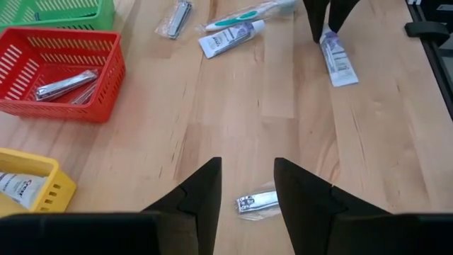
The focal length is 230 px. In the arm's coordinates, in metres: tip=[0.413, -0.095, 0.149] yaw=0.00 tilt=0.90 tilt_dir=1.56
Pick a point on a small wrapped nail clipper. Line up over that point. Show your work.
Small wrapped nail clipper: at (256, 202)
Going straight down, the gripper lands at: (237, 223)
Error right in the picture ≈ 0.020 m
Error up in the picture ≈ 0.018 m
Picture right, in the arm's axes = (cos(yaw), sin(yaw)) = (cos(0.00), sin(0.00)) = (1.000, 0.000)
Picture up, in the arm's axes = (-sin(yaw), cos(yaw)) = (0.000, 1.000)
Move = error right × picture right + error up × picture up = 0.020 × (1.000, 0.000) + 0.018 × (0.000, 1.000) = (0.020, 0.018) m
Target = tip + move = (0.413, -0.095) + (0.020, 0.018) = (0.433, -0.077) m
Length of the move = √(0.020² + 0.018²) = 0.027 m
Lined up to begin with (within 0.02 m)? 0.027 ≥ 0.02, so no
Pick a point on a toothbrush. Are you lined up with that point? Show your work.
Toothbrush: at (248, 16)
Going straight down, the gripper lands at: (237, 223)
Error right in the picture ≈ 0.023 m
Error up in the picture ≈ 0.303 m
Picture right, in the arm's axes = (cos(yaw), sin(yaw)) = (cos(0.00), sin(0.00)) = (1.000, 0.000)
Picture up, in the arm's axes = (-sin(yaw), cos(yaw)) = (0.000, 1.000)
Move = error right × picture right + error up × picture up = 0.023 × (1.000, 0.000) + 0.303 × (0.000, 1.000) = (0.023, 0.303) m
Target = tip + move = (0.413, -0.095) + (0.023, 0.303) = (0.436, 0.208) m
Length of the move = √(0.023² + 0.303²) = 0.304 m
Lined up (within 0.02 m)? 0.304 ≥ 0.02, so no
